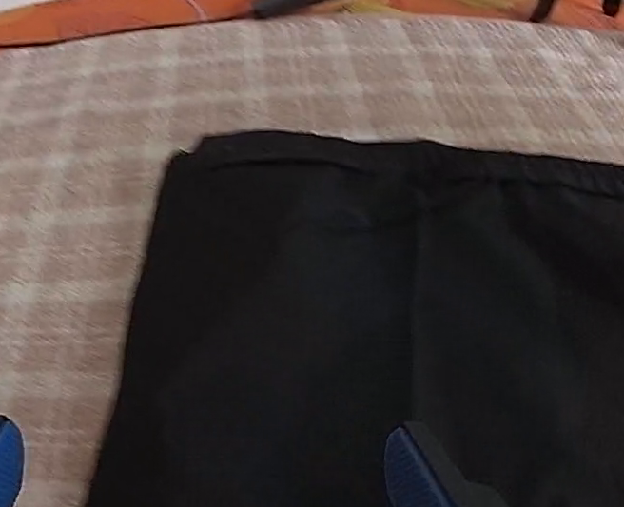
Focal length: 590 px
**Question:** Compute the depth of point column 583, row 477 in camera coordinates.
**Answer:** 15.9 cm

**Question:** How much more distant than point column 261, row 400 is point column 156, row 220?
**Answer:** 5.7 cm

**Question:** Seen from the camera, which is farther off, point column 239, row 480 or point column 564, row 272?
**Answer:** point column 564, row 272

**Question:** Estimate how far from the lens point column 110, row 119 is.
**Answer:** 27.8 cm

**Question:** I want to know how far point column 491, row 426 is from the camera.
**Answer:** 17.0 cm

